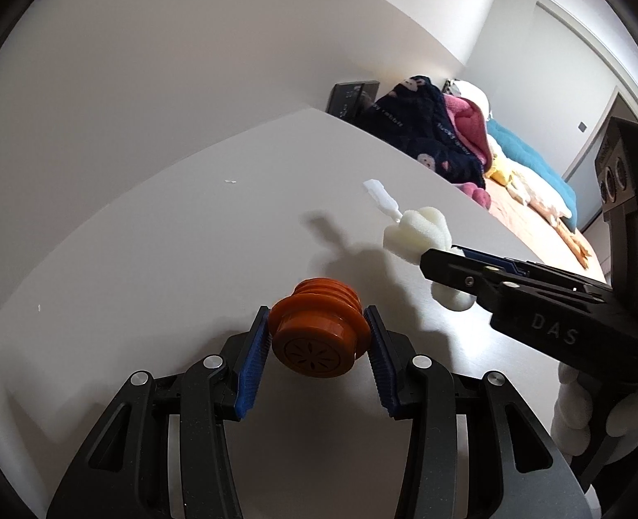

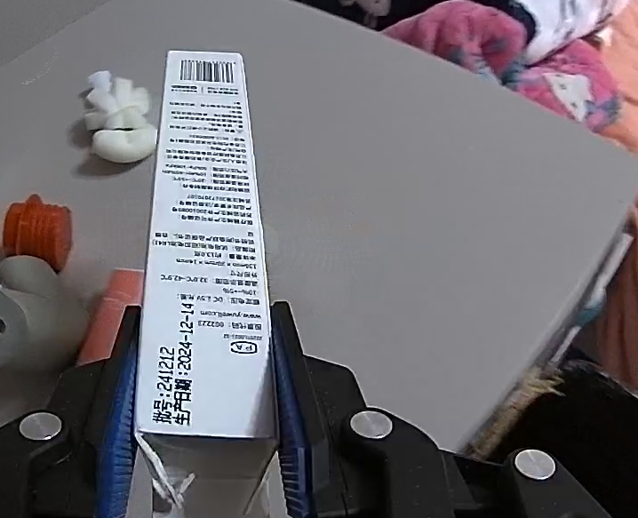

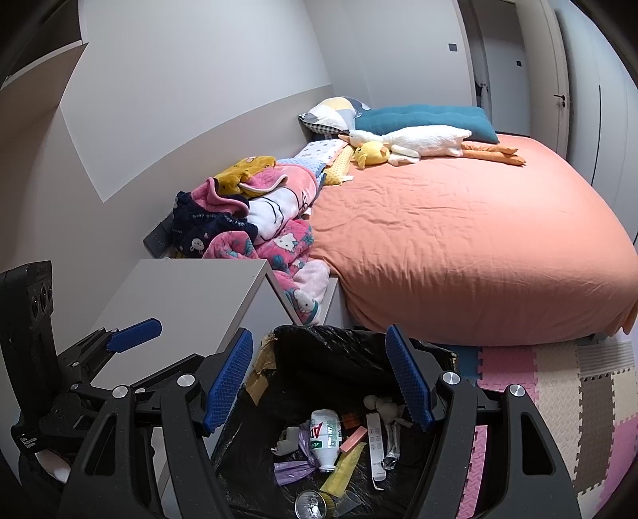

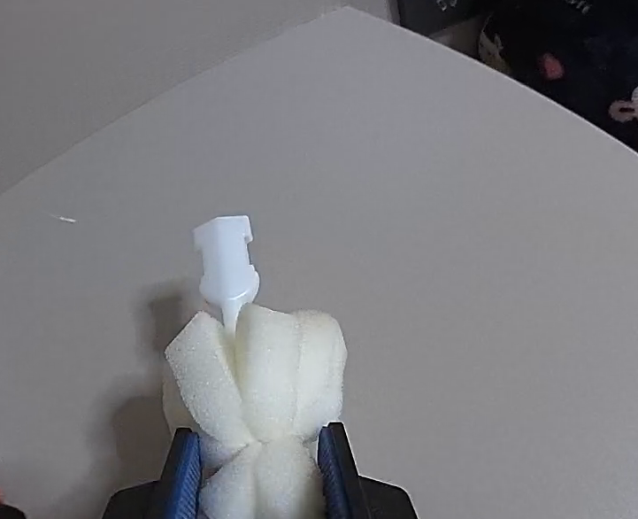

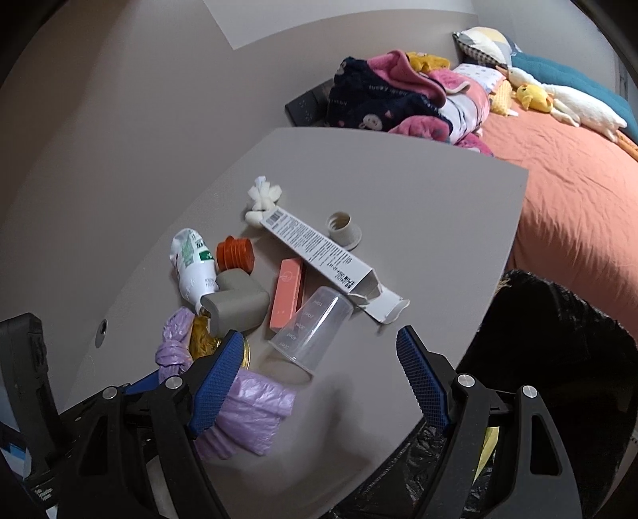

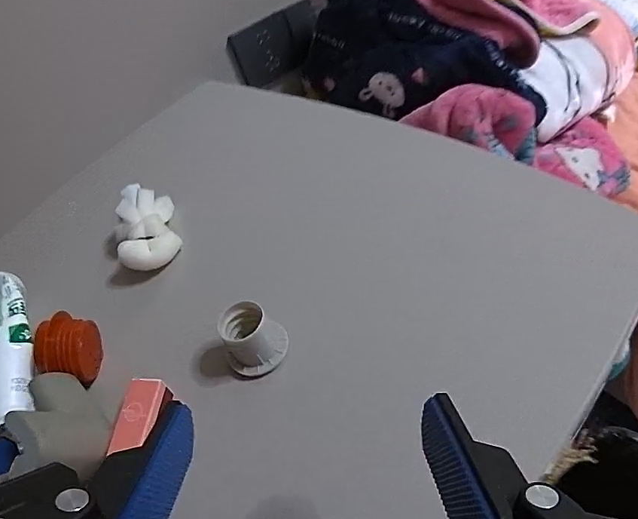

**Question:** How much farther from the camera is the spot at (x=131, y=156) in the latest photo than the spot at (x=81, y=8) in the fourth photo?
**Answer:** 0.195 m

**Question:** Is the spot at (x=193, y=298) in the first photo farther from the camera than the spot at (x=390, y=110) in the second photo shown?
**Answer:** no

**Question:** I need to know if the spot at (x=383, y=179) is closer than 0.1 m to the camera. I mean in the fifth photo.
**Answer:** no

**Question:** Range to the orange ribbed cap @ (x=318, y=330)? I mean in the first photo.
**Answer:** about 0.089 m

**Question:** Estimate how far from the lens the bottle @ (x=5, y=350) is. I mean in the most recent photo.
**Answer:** about 0.226 m

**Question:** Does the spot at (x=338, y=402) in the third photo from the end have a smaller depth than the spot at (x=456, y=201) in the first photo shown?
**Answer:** yes

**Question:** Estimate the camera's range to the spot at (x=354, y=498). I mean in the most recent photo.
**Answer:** about 0.168 m

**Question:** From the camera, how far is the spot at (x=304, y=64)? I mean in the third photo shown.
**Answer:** about 1.540 m

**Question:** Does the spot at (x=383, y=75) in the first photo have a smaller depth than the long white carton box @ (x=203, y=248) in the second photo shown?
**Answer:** no

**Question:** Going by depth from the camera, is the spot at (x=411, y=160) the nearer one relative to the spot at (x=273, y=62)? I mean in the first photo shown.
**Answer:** no

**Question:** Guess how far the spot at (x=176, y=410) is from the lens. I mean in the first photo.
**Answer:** about 0.063 m

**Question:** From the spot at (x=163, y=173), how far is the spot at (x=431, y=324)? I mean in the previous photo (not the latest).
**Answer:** about 0.474 m

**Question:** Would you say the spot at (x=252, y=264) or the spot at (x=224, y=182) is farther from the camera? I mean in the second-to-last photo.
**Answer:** the spot at (x=224, y=182)

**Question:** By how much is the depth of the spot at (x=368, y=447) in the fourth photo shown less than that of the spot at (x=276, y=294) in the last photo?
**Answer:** 0.105 m

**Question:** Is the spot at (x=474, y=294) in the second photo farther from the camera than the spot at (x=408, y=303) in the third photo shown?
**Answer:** no

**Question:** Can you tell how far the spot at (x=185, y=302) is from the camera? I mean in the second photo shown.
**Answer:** about 0.112 m

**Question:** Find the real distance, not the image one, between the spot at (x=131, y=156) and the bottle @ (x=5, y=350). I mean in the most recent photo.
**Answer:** about 0.260 m

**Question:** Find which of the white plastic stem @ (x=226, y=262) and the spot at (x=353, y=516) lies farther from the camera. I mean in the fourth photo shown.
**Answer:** the white plastic stem @ (x=226, y=262)

